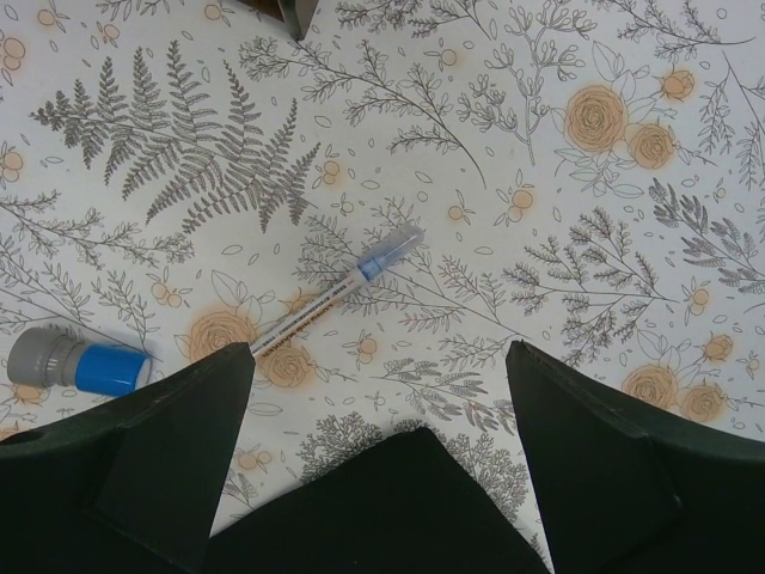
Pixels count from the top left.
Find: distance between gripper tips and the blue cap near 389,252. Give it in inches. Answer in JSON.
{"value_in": 5.3}
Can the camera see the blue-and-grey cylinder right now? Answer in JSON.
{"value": true}
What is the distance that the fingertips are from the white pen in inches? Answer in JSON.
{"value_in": 5.2}
